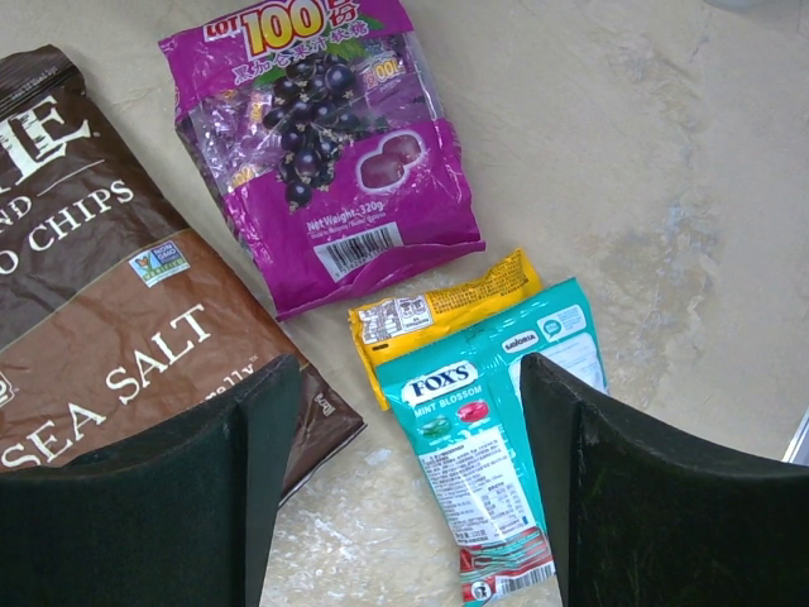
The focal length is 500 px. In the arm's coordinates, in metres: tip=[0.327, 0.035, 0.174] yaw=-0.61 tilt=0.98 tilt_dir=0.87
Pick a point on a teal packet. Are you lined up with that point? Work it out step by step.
Teal packet: pixel (450, 391)
Going straight down, the gripper lands at: (382, 357)
Offset right in the picture ~ 0.040 m
Offset up in the picture ~ -0.020 m
Picture right, in the arm's axes = (cos(yaw), sin(yaw)) = (cos(-0.61), sin(-0.61)) = (0.820, -0.573)
Picture up, in the arm's axes = (-sin(yaw), cos(yaw)) = (0.573, 0.820)
Move = offset right * picture right + offset up * picture up = 0.040 * (0.820, -0.573) + (-0.020) * (0.573, 0.820) = (0.021, -0.039) m
Target = tip + move = (0.327, 0.035) + (0.021, -0.039) = (0.348, -0.004) m
Distance to move = sqrt(0.021**2 + (-0.039)**2) = 0.044 m
Lined up (within 0.02 m)? 0.044 >= 0.02, so no
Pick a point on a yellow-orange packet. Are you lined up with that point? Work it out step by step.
Yellow-orange packet: pixel (388, 328)
Going straight down, the gripper lands at: (382, 357)
Offset right in the picture ~ 0.004 m
Offset up in the picture ~ 0.016 m
Picture right, in the arm's axes = (cos(yaw), sin(yaw)) = (cos(-0.61), sin(-0.61)) = (0.820, -0.573)
Picture up, in the arm's axes = (-sin(yaw), cos(yaw)) = (0.573, 0.820)
Move = offset right * picture right + offset up * picture up = 0.004 * (0.820, -0.573) + 0.016 * (0.573, 0.820) = (0.012, 0.011) m
Target = tip + move = (0.327, 0.035) + (0.012, 0.011) = (0.339, 0.046) m
Distance to move = sqrt(0.012**2 + 0.011**2) = 0.016 m
Lined up (within 0.02 m)? 0.016 < 0.02, so yes
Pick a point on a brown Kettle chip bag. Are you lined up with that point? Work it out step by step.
Brown Kettle chip bag: pixel (130, 325)
Going straight down, the gripper lands at: (382, 357)
Offset right in the picture ~ -0.128 m
Offset up in the picture ~ 0.018 m
Picture right, in the arm's axes = (cos(yaw), sin(yaw)) = (cos(-0.61), sin(-0.61)) = (0.820, -0.573)
Picture up, in the arm's axes = (-sin(yaw), cos(yaw)) = (0.573, 0.820)
Move = offset right * picture right + offset up * picture up = -0.128 * (0.820, -0.573) + 0.018 * (0.573, 0.820) = (-0.095, 0.088) m
Target = tip + move = (0.327, 0.035) + (-0.095, 0.088) = (0.232, 0.123) m
Distance to move = sqrt((-0.095)**2 + 0.088**2) = 0.129 m
Lined up (within 0.02 m)? 0.129 >= 0.02, so no
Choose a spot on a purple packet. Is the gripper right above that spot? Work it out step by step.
Purple packet: pixel (333, 158)
Going straight down, the gripper lands at: (382, 357)
Offset right in the picture ~ -0.027 m
Offset up in the picture ~ 0.103 m
Picture right, in the arm's axes = (cos(yaw), sin(yaw)) = (cos(-0.61), sin(-0.61)) = (0.820, -0.573)
Picture up, in the arm's axes = (-sin(yaw), cos(yaw)) = (0.573, 0.820)
Move = offset right * picture right + offset up * picture up = -0.027 * (0.820, -0.573) + 0.103 * (0.573, 0.820) = (0.037, 0.100) m
Target = tip + move = (0.327, 0.035) + (0.037, 0.100) = (0.364, 0.135) m
Distance to move = sqrt(0.037**2 + 0.100**2) = 0.107 m
Lined up (within 0.02 m)? 0.107 >= 0.02, so no
